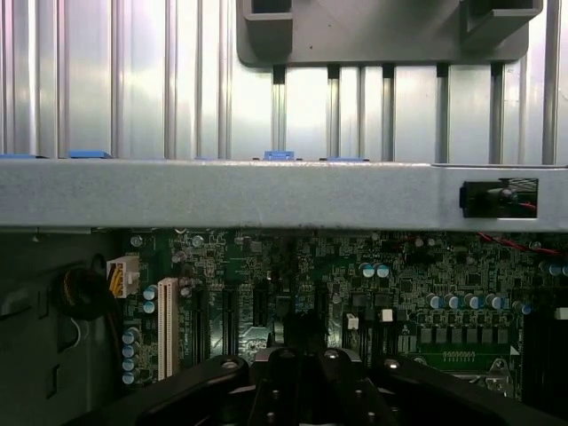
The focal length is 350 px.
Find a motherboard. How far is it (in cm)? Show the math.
Location: (440, 299)
Edges: (123, 305), (524, 316)
Span in pixels = √((524 − 123)² + (316 − 305)²) = 401 px
Real span ≈ 27.3 cm
Distance = focal length × real span ÷ span in pixels = 350 × 27.3 ÷ 401 = 23.8 cm
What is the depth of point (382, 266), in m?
0.231
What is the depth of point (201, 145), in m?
0.254
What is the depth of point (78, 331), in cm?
19.5
